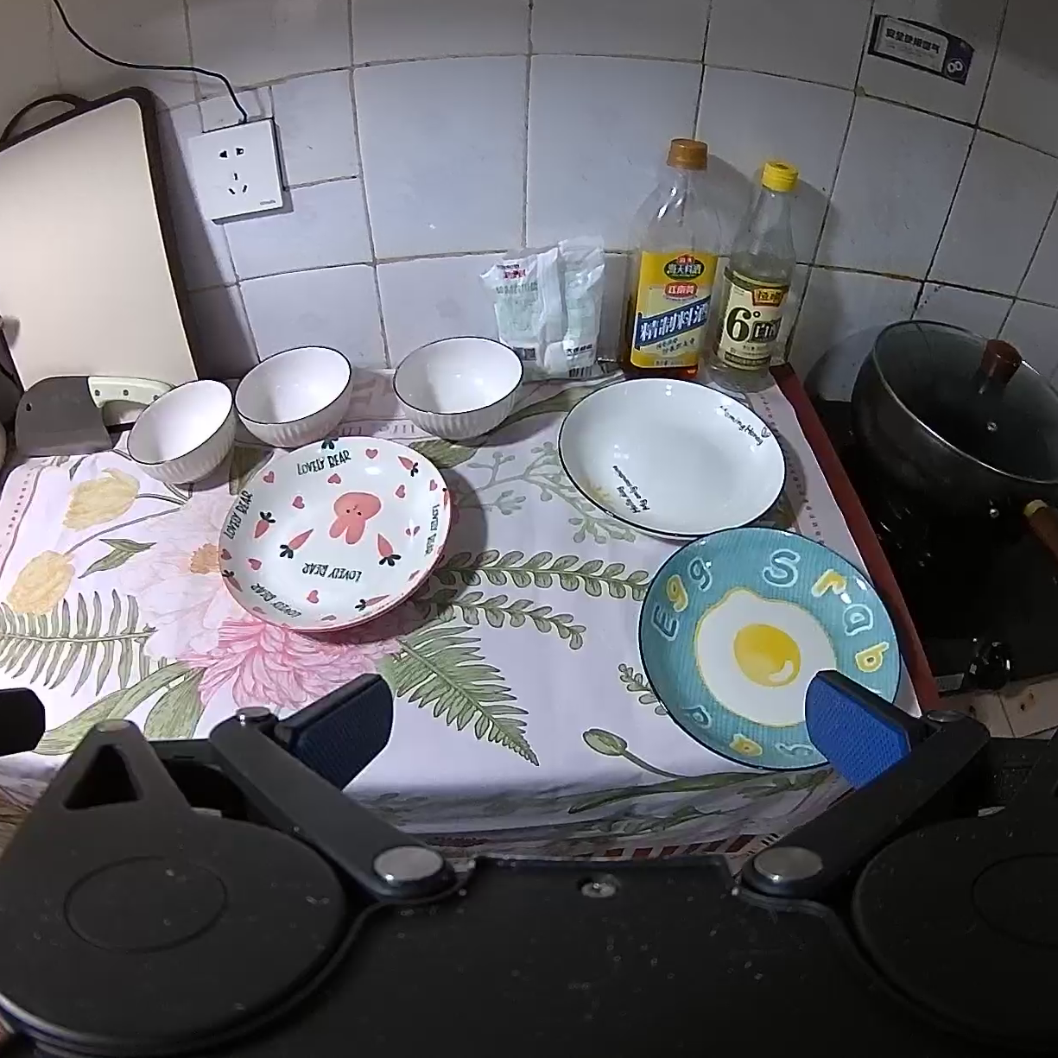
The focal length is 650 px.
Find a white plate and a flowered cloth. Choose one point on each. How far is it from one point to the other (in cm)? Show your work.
White plate: pixel (670, 455), depth ≈ 59.4 cm
Flowered cloth: pixel (535, 736), depth ≈ 41.7 cm
Difference across the image ≈ 23.6 cm
Depth difference = 59.4 − 41.7 = 17.7 cm
Distance = √(difference across the image² + depth difference²) = √(23.6² + 17.7²) = 29.5 cm
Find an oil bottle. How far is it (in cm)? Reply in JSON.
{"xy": [674, 225], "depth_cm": 52.7}
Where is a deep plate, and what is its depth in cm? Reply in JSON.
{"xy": [746, 599], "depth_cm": 48.7}
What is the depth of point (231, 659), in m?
0.430
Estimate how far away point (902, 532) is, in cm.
58.7
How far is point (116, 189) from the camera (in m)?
0.404
